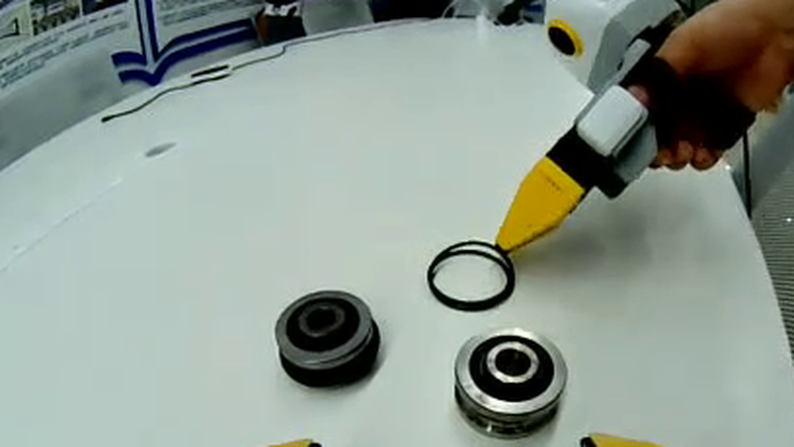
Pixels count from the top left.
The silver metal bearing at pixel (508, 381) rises 21 millimetres from the table.
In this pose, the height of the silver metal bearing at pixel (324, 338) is 21 millimetres.
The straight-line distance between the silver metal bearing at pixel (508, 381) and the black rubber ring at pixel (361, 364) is 58 millimetres.
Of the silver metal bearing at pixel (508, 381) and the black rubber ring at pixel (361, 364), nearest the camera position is the silver metal bearing.
